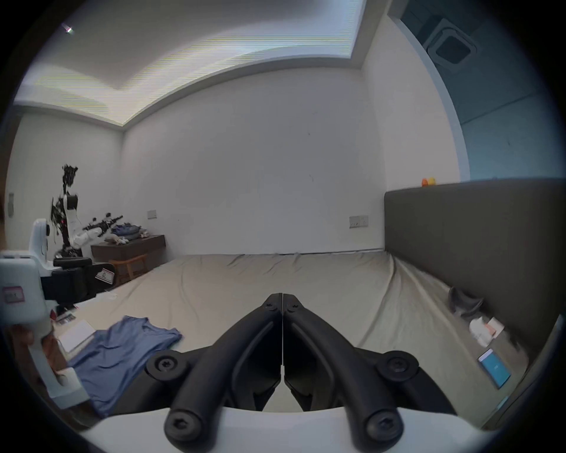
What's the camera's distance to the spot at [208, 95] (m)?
approximately 1.338m
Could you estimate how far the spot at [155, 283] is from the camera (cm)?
approximately 87.1cm
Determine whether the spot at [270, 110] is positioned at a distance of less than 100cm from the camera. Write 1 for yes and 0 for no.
0
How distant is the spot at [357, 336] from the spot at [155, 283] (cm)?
approximately 117.8cm
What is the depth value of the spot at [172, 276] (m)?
approximately 1.018m
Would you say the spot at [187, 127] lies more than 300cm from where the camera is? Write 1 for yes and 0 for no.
0
